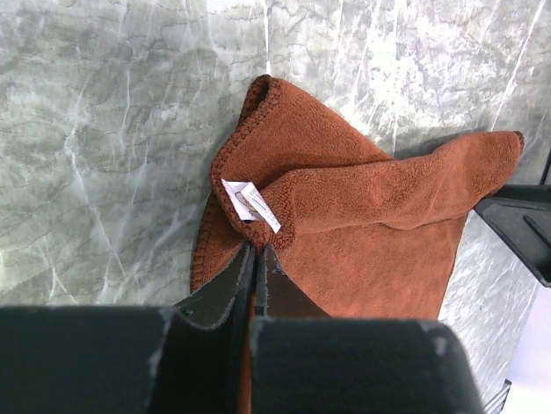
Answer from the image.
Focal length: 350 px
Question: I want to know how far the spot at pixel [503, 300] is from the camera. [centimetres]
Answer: 51.9 cm

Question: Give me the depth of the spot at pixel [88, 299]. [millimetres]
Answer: 150 mm

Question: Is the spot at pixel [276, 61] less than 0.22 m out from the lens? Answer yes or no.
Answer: yes

